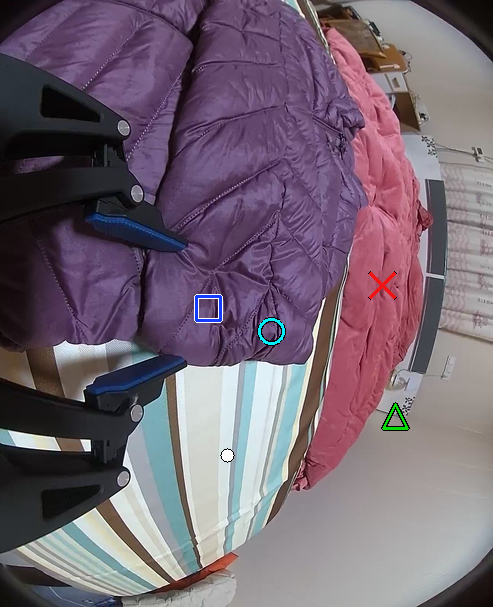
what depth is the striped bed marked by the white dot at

roughly 22.5 cm

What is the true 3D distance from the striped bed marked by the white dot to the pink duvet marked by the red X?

roughly 59.7 cm

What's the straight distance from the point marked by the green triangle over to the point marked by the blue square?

roughly 263.2 cm

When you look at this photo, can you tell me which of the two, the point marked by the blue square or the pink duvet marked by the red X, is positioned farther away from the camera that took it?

the pink duvet marked by the red X

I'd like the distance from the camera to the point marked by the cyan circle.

roughly 16.3 cm

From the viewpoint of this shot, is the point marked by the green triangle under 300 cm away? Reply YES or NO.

YES

